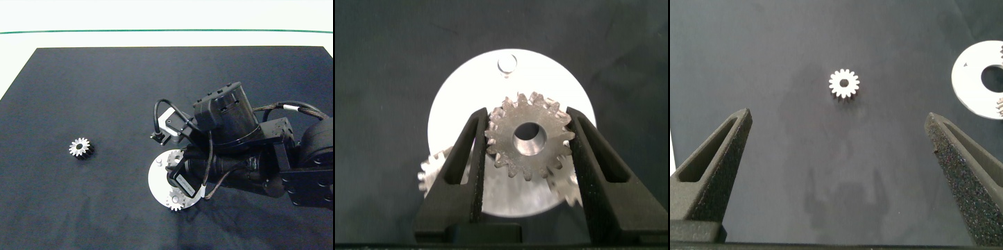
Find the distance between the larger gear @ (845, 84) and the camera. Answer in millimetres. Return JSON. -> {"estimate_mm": 392}
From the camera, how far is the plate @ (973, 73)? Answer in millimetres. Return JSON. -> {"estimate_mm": 407}
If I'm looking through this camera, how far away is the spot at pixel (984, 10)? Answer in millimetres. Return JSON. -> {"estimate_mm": 435}
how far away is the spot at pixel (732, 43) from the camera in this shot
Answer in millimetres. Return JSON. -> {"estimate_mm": 438}
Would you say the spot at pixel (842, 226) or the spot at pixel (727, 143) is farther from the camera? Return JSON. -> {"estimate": "spot at pixel (842, 226)"}
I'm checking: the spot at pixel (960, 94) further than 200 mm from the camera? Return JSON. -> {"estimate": true}
